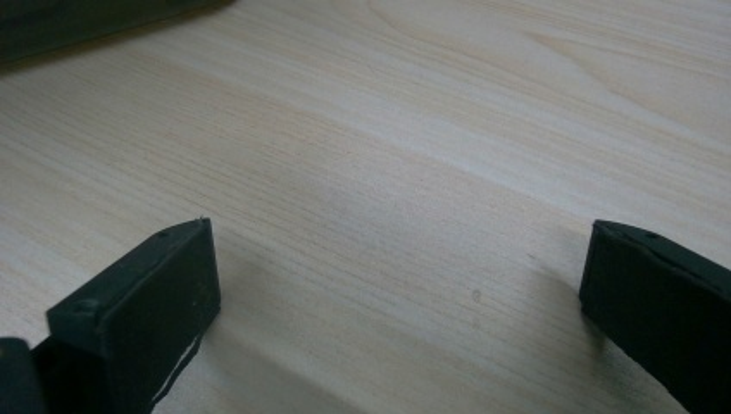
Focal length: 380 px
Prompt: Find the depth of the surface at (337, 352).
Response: Relative to the camera, the surface at (337, 352) sits at a depth of 3.6 inches.

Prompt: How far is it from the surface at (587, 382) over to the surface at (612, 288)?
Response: Taking depth into account, the surface at (587, 382) and the surface at (612, 288) are 1.1 inches apart.

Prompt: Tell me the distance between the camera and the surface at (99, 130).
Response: From the lens, the surface at (99, 130) is about 4.8 inches away.

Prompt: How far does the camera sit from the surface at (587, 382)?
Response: The z-distance from the camera to the surface at (587, 382) is 3.5 inches.

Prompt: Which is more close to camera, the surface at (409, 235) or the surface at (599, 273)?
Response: Of the surface at (409, 235) and the surface at (599, 273), nearest the camera position is the surface at (599, 273).

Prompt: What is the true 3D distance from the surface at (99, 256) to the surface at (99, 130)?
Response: The real-world distance between the surface at (99, 256) and the surface at (99, 130) is approximately 1.8 inches.

